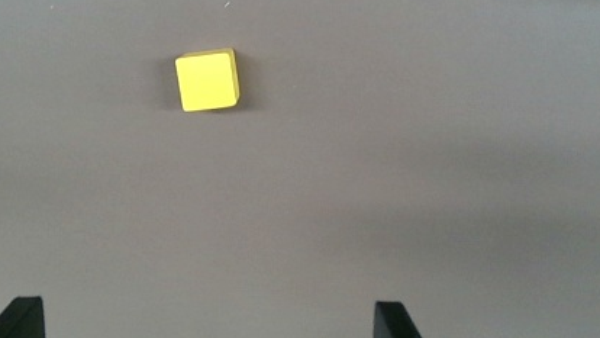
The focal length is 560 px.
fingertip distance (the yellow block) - 13.9 inches
